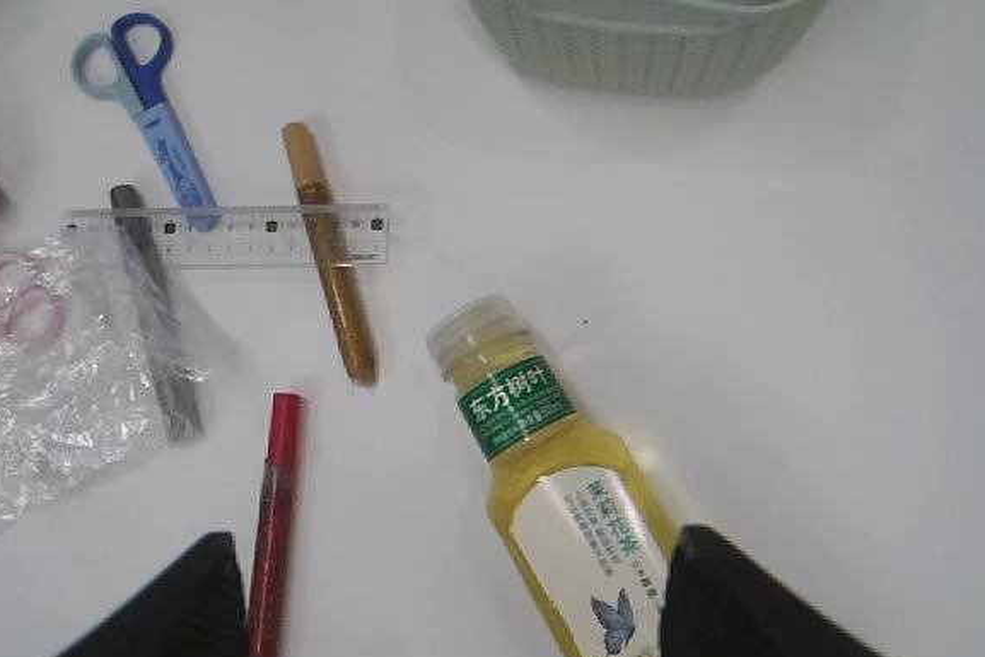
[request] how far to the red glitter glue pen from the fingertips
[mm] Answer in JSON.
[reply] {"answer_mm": 264}
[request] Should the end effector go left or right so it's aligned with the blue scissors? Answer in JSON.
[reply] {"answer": "left"}
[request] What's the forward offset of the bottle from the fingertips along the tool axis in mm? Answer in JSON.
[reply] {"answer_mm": 147}
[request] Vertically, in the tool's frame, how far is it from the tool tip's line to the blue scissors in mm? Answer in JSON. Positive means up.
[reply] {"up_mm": 29}
